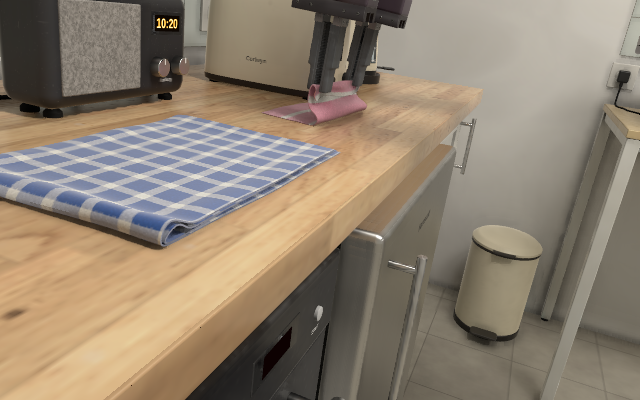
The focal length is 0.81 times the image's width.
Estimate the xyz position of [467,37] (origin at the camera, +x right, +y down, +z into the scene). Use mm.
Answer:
(557, -613, 1966)

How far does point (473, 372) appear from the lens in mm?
1742

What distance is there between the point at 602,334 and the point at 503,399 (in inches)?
27.93

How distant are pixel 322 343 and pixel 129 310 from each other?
0.376 metres

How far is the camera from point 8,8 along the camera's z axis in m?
0.577

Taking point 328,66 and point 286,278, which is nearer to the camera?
point 286,278

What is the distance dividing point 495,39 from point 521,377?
3.954 ft

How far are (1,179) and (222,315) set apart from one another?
22.5 centimetres

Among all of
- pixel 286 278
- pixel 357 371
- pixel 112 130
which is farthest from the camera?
pixel 357 371

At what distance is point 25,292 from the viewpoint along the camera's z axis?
0.278m

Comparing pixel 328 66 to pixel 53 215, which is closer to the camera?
pixel 53 215

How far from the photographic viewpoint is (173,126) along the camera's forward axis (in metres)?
0.639

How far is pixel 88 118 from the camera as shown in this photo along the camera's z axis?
642 mm

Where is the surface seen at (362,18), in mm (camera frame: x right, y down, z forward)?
(57, -243, 699)

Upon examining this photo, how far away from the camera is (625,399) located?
5.596ft

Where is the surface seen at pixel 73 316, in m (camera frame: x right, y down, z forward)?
(-0.125, 0.059, 0.264)

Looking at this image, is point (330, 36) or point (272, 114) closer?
point (330, 36)

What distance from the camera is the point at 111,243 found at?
34.2cm

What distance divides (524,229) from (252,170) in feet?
5.926

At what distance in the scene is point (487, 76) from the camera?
1.977 m

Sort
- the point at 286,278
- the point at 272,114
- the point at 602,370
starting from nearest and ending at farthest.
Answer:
the point at 286,278 → the point at 272,114 → the point at 602,370

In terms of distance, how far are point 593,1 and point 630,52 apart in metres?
0.215

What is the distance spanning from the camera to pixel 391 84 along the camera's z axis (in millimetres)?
1355
